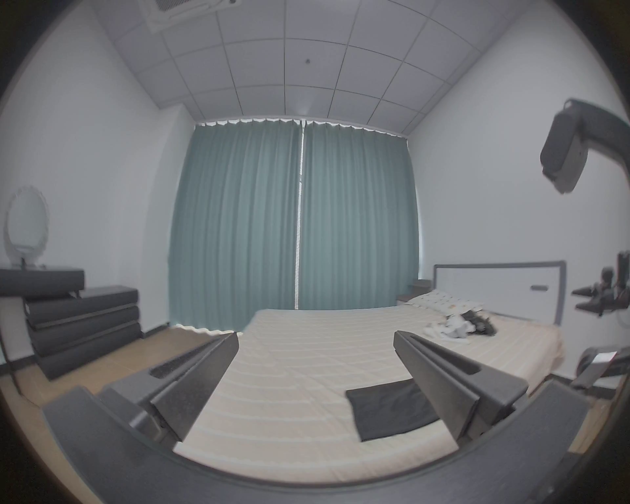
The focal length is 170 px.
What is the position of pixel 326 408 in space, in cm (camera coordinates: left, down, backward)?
(-3.8, 46.1, -39.3)

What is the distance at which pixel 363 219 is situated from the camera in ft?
6.65

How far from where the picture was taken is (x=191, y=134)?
1693mm

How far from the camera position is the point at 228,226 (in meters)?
1.76

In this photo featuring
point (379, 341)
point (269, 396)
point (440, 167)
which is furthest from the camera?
point (440, 167)

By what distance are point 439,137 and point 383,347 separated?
231.3 cm

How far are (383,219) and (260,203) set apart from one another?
1.51m

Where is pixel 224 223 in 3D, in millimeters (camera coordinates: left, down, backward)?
(987, -323, -1751)

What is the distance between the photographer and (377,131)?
215.7 cm

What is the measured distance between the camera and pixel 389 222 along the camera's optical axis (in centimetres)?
204.0

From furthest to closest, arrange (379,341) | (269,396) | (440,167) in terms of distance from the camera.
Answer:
1. (440,167)
2. (379,341)
3. (269,396)

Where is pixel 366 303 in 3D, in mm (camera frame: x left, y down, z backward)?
(-615, 587, -1873)

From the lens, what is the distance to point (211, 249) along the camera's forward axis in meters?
1.72

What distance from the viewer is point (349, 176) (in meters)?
2.04

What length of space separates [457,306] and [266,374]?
1702 mm

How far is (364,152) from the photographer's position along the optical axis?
2094mm

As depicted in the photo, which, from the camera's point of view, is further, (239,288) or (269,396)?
(239,288)

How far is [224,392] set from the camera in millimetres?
391

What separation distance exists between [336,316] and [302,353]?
22.76 inches

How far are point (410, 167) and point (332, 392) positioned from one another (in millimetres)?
2749

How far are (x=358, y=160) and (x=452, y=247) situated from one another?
1.57 m

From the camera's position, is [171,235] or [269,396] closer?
[269,396]
